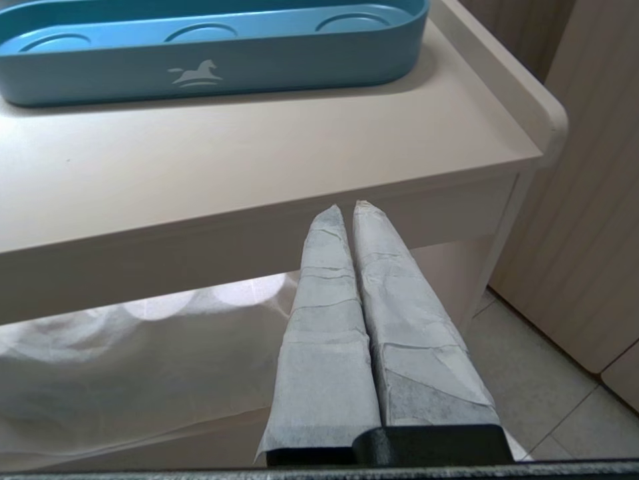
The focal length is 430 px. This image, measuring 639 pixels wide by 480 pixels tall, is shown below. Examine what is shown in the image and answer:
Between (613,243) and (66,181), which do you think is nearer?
(66,181)

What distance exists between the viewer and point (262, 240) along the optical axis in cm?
33.7

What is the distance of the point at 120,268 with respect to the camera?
13.00 inches

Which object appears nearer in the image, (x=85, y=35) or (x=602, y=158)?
(x=85, y=35)

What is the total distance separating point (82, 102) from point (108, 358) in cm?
37.7

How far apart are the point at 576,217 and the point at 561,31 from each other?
454 millimetres

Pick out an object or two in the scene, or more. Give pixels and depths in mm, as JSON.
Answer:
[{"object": "counter", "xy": [155, 180], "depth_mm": 324}, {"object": "blue tray", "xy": [88, 74], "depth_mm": 374}]

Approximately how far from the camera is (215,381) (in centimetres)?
66.6

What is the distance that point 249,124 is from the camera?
365mm

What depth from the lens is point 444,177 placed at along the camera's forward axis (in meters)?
0.313

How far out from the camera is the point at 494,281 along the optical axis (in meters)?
1.203

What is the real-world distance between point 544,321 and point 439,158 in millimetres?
973

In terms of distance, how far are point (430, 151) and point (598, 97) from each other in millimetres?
585

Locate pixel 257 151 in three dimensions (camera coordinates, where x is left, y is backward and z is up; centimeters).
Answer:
(5.0, -34.0, 7.1)

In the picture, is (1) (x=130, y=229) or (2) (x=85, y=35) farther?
(2) (x=85, y=35)

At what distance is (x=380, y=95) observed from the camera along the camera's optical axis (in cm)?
38.2

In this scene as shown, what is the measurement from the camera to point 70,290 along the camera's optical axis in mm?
342

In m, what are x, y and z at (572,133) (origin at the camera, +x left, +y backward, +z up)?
(-0.469, -0.789, 0.198)
